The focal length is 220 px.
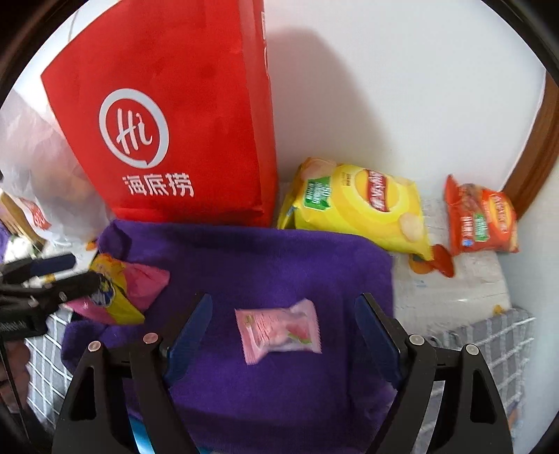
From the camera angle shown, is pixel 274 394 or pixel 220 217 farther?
pixel 220 217

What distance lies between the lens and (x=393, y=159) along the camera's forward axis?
0.27 metres

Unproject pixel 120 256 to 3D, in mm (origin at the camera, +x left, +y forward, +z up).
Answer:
(217, 224, -25)

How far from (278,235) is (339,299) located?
0.09m

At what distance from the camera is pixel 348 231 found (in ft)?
0.72

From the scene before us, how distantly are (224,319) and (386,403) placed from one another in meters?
0.16

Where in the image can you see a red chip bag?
(482, 220)

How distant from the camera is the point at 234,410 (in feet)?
0.46

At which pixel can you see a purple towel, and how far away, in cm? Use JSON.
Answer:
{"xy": [252, 279], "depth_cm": 21.6}

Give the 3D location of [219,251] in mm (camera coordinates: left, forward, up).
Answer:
(71, 231, -15)

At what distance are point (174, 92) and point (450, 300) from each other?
34.0 cm

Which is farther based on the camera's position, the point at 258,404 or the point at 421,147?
the point at 421,147

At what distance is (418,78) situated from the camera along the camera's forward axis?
0.557 feet

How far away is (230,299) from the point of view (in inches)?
8.08

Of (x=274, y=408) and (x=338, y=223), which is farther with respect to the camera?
(x=338, y=223)

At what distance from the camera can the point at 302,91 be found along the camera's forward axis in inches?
8.41

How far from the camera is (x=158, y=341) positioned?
65mm

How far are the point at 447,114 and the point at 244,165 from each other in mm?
284

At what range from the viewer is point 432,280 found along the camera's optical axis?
0.22 m
